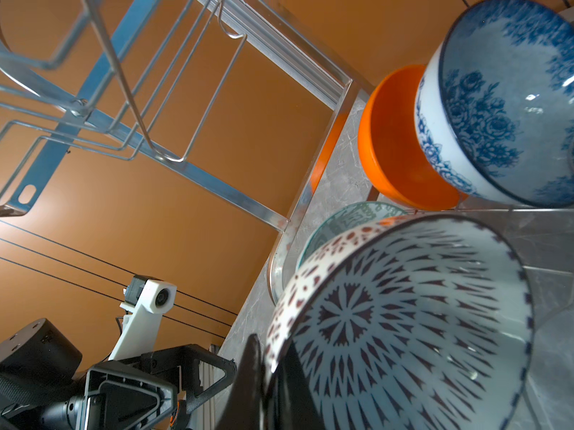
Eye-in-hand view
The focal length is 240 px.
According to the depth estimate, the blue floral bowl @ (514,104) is 18.6 centimetres from the camera.
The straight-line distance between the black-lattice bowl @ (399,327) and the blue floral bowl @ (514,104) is 17.7 centimetres.
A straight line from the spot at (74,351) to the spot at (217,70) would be 56.2 centimetres long.
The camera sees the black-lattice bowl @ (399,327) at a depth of 13.4 centimetres.
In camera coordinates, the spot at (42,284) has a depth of 51.7 centimetres.
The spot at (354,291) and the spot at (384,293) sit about 1.6 centimetres from each other.
